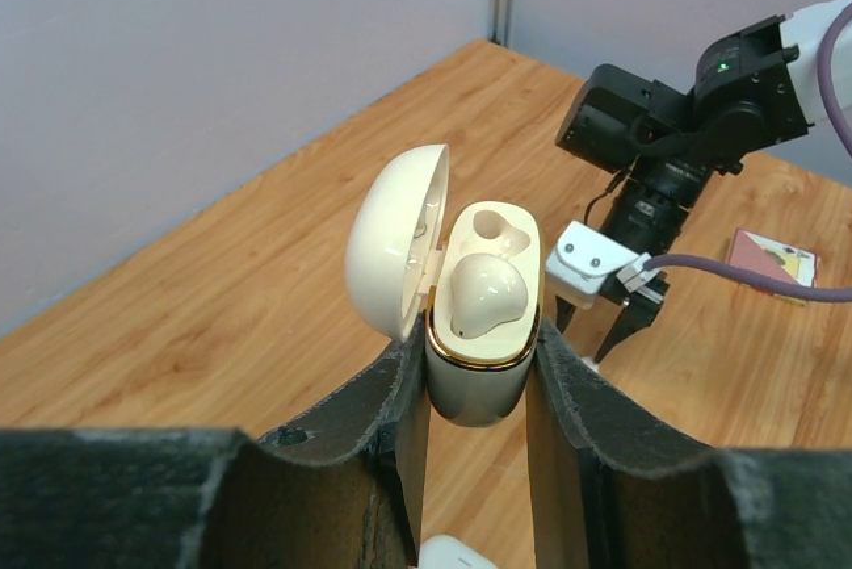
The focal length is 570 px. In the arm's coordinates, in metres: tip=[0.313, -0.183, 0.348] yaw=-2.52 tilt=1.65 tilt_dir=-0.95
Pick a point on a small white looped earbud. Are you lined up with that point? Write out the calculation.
Small white looped earbud: pixel (490, 287)
Going straight down, the gripper lands at: (481, 325)
Offset right in the image ≈ 0.001 m
Offset up in the image ≈ -0.021 m (measured parallel to the ground, though from here the point appears above the landing spot)
Image right, in the arm's axes = (cos(yaw), sin(yaw)) = (cos(-2.52), sin(-2.52)) = (-0.813, -0.582)
Image up, in the arm's axes = (-sin(yaw), cos(yaw)) = (0.582, -0.813)
Move = offset right * image right + offset up * image up = 0.001 * (-0.813, -0.582) + (-0.021) * (0.582, -0.813) = (-0.013, 0.016) m
Target = tip + move = (0.313, -0.183) + (-0.013, 0.016) = (0.300, -0.167) m
Length of the move = sqrt((-0.013)^2 + 0.016^2) = 0.021 m
Lined up (within 0.02 m)? 0.021 >= 0.02, so no
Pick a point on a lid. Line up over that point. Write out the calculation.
Lid: pixel (393, 254)
Going straight down, the gripper lands at: (481, 325)
Offset right in the image ≈ -0.017 m
Offset up in the image ≈ -0.020 m (measured parallel to the ground, though from here the point appears above the landing spot)
Image right, in the arm's axes = (cos(yaw), sin(yaw)) = (cos(-2.52), sin(-2.52)) = (-0.813, -0.582)
Image up, in the arm's axes = (-sin(yaw), cos(yaw)) = (0.582, -0.813)
Move = offset right * image right + offset up * image up = -0.017 * (-0.813, -0.582) + (-0.020) * (0.582, -0.813) = (0.002, 0.026) m
Target = tip + move = (0.313, -0.183) + (0.002, 0.026) = (0.315, -0.157) m
Length of the move = sqrt(0.002^2 + 0.026^2) = 0.026 m
Already lined up (within 0.02 m)? 0.026 >= 0.02, so no
